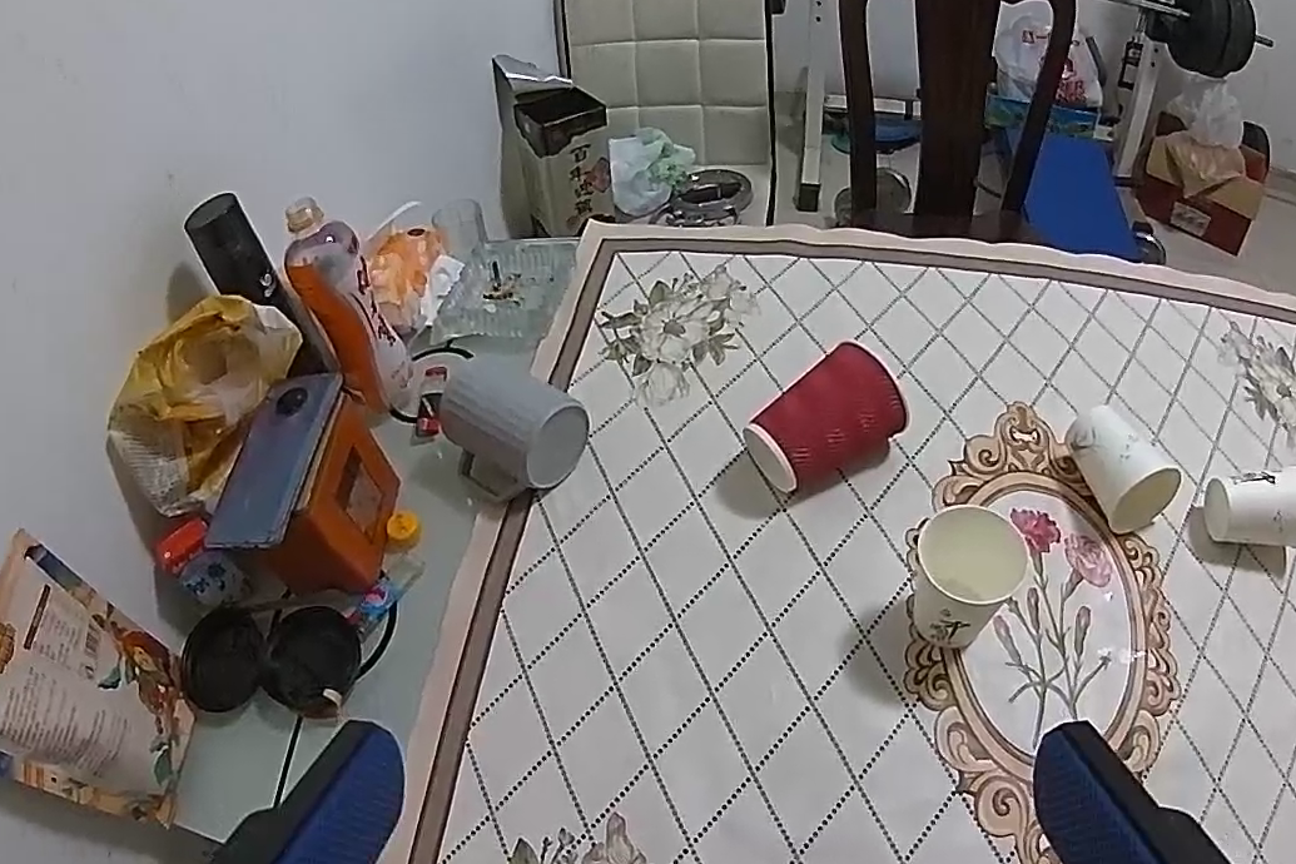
Find a patterned tablecloth. Give the pixel, then the depth in meters. Don't guess: give 'NOT_FOUND' if it isn't shown. -> (684, 718), 0.515 meters
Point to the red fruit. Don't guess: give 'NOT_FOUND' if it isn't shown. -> NOT_FOUND
